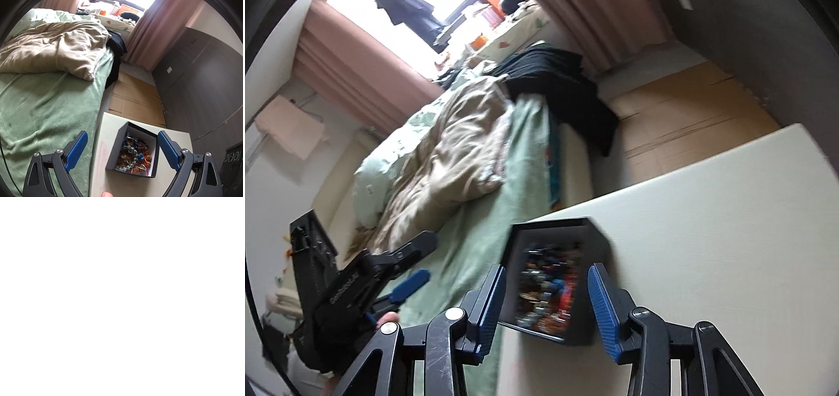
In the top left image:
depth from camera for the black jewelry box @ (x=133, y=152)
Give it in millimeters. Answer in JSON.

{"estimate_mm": 200}

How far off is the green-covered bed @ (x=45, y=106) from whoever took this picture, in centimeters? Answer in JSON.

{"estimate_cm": 19.7}

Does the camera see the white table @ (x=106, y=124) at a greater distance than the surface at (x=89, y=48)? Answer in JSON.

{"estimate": false}

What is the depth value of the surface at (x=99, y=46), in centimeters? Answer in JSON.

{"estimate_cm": 47.2}

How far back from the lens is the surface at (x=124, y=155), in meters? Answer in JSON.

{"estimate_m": 0.198}

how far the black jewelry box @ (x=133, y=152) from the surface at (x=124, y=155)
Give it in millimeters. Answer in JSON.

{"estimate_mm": 24}

